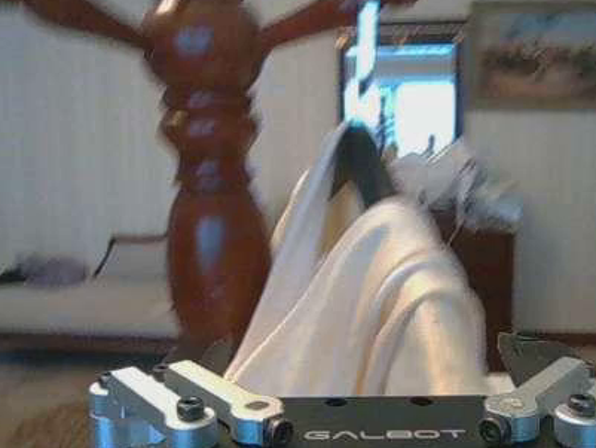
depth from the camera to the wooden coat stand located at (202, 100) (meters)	0.41
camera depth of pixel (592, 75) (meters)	3.15
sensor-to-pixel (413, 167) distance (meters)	3.07
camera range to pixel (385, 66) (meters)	3.23
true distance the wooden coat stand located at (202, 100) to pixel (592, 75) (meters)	3.31
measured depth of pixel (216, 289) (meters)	0.42
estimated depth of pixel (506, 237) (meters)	2.87
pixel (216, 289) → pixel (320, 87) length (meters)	3.07
